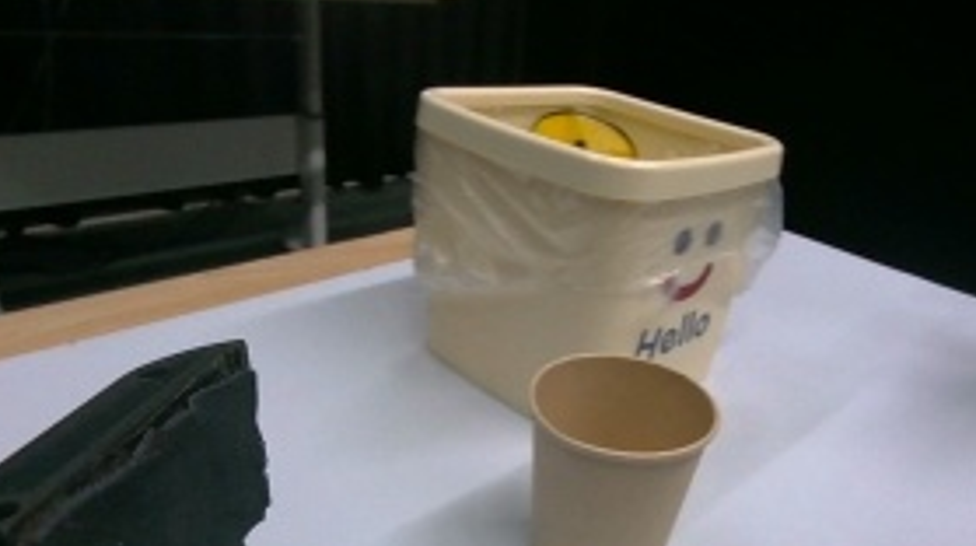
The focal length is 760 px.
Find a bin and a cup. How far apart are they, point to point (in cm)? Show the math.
Bin: at (599, 197), depth ≈ 33.6 cm
Cup: at (624, 418), depth ≈ 32.9 cm
Gap in the image plane ≈ 9.7 cm
Depth gap = 33.6 − 32.9 = 0.7 cm
Total distance = √(gap in the image plane² + depth gap²) = √(9.7² + 0.7²) = 9.7 cm
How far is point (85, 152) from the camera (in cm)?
168.4
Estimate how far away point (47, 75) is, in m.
1.736
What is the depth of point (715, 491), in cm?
37.9
